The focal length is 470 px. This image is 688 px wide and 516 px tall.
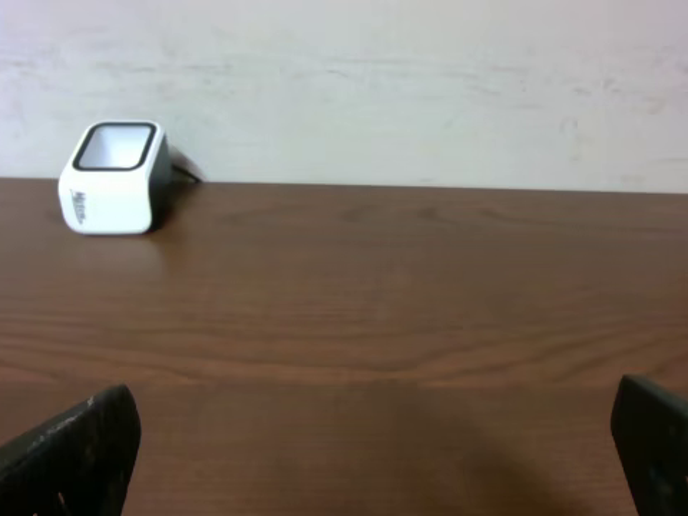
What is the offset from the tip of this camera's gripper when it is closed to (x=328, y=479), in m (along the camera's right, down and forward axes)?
(-0.013, 0.088, 0.162)

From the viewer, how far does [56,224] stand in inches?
20.19

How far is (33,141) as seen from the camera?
59.4 cm

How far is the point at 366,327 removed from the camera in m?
0.366

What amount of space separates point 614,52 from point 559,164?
13.7 cm

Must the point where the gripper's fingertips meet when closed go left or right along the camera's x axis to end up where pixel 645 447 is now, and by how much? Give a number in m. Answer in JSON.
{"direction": "right", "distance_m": 0.051}

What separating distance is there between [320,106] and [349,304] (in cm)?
27.6

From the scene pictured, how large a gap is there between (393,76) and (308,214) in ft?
0.612

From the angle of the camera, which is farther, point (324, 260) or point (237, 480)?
point (324, 260)

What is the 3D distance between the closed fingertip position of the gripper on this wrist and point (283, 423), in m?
0.210

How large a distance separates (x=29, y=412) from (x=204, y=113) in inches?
14.97

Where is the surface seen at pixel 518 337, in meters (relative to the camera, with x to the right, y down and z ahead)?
(0.134, 0.061, 0.352)

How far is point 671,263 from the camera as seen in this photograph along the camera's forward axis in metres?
0.441

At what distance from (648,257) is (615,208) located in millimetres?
113

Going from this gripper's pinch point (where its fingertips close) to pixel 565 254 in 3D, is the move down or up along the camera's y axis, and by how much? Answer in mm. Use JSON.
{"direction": "up", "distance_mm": 38}

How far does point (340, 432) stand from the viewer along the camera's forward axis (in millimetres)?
283

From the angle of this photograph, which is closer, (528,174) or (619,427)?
(619,427)

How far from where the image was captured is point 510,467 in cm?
25.9

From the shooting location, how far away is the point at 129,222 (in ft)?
1.577

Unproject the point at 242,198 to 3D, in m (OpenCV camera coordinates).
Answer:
(-0.121, -0.072, 0.567)

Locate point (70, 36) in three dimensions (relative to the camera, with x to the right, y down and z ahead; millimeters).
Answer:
(-303, -246, 527)

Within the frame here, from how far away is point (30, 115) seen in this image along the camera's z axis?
57.6cm

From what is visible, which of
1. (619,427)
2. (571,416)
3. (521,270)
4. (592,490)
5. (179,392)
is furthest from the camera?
(521,270)

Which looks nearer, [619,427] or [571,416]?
[619,427]

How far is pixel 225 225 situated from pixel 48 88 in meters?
0.279

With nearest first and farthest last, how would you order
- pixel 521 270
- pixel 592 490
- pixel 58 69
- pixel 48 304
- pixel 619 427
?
pixel 619 427 → pixel 592 490 → pixel 48 304 → pixel 521 270 → pixel 58 69

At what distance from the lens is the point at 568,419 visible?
0.941 feet
